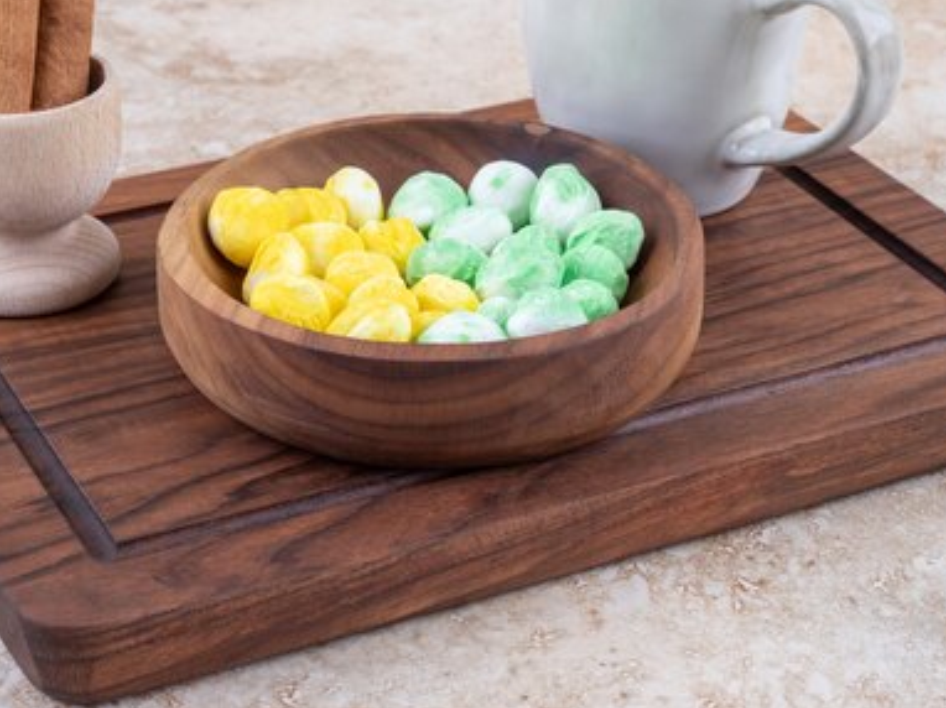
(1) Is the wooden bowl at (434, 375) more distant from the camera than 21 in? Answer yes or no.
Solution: yes
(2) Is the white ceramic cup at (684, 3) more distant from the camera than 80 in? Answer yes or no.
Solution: no
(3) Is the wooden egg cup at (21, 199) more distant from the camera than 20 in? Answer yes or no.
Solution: yes
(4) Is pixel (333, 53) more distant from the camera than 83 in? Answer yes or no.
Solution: no
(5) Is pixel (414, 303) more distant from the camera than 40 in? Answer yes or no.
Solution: no
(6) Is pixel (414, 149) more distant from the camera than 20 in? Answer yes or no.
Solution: yes
